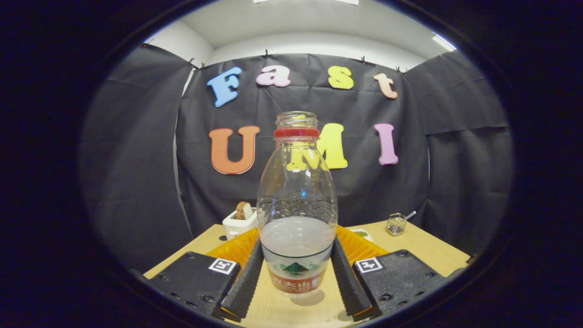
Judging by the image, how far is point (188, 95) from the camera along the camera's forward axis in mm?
715

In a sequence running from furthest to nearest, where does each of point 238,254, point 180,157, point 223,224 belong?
point 180,157 > point 223,224 > point 238,254

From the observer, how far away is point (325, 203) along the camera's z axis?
97 mm

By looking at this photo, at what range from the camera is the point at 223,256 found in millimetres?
80

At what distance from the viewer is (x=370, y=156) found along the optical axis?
77.6cm

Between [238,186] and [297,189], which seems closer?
[297,189]

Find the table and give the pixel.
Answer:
(432, 255)

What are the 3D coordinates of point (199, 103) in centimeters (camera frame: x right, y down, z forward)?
(-63.9, -50.6, 74.1)

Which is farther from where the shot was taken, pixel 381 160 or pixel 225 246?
pixel 381 160

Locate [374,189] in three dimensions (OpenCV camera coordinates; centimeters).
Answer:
(46.5, 13.5, 78.6)

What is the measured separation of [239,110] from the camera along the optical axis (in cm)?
76.8

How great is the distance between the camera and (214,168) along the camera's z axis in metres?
0.753

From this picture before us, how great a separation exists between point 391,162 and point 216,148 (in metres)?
1.041

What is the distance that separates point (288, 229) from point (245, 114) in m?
0.842

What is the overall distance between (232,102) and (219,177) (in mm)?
525

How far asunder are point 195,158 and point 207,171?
12.5 cm

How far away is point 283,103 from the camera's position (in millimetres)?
777

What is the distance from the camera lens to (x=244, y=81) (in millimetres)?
765
